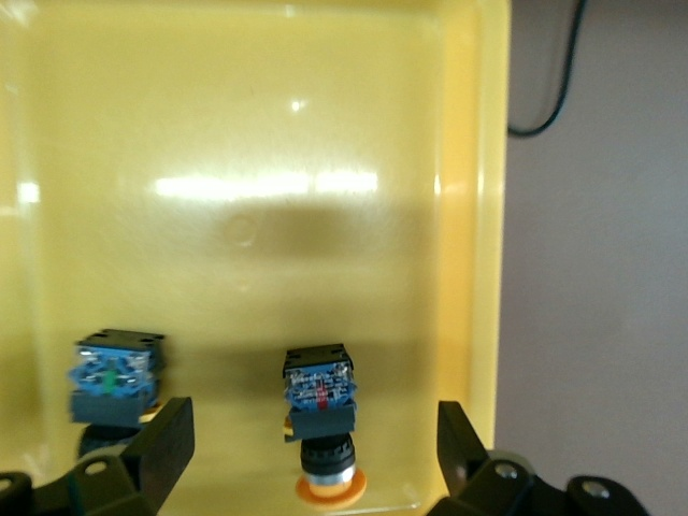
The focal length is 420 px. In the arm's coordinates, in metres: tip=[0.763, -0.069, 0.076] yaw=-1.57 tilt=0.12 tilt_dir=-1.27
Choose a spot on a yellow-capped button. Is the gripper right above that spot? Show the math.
Yellow-capped button: at (319, 403)
Where the gripper would land: (313, 371)
Gap right in the image ≈ 0.002 m
Gap up in the image ≈ -0.015 m
Image right, in the arm's axes = (cos(yaw), sin(yaw)) = (cos(-1.57), sin(-1.57)) = (0.001, -1.000)
Image up, in the arm's axes = (-sin(yaw), cos(yaw)) = (1.000, 0.001)
Move = gap right × image right + gap up × image up = 0.002 × (0.001, -1.000) + (-0.015) × (1.000, 0.001) = (-0.015, -0.002) m
Target = tip + move = (0.763, -0.069) + (-0.015, -0.002) = (0.748, -0.071) m
Distance to move = √((-0.015)² + (-0.002)²) = 0.015 m
Lined up (within 0.02 m)? 0.015 < 0.02, so yes
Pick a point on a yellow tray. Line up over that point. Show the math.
Yellow tray: at (321, 130)
Where the gripper would land: (313, 371)
Gap right in the image ≈ 0.007 m
Gap up in the image ≈ 0.123 m
Image right, in the arm's axes = (cos(yaw), sin(yaw)) = (cos(-1.57), sin(-1.57)) = (0.001, -1.000)
Image up, in the arm's axes = (-sin(yaw), cos(yaw)) = (1.000, 0.001)
Move = gap right × image right + gap up × image up = 0.007 × (0.001, -1.000) + 0.123 × (1.000, 0.001) = (0.123, -0.007) m
Target = tip + move = (0.763, -0.069) + (0.123, -0.007) = (0.886, -0.076) m
Distance to move = √(0.123² + (-0.007)²) = 0.123 m
Lined up already (within 0.02 m)? 0.123 ≥ 0.02, so no
